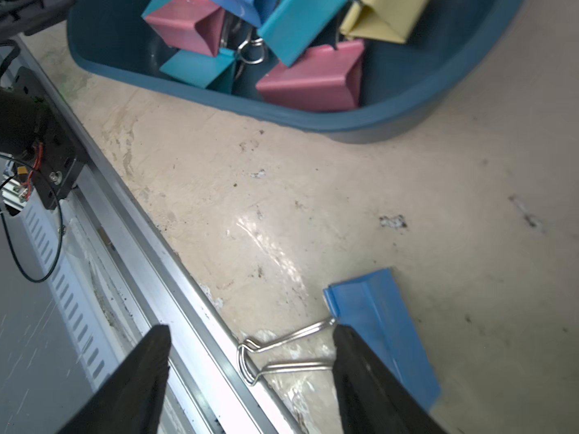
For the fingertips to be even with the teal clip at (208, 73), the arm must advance 130 millimetres.
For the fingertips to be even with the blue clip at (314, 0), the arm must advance 97 millimetres.
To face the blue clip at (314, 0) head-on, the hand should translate 29 millimetres right and 104 millimetres up.
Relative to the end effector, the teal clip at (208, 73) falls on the left.
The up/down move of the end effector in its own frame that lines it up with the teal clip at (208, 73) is 70 millimetres up.
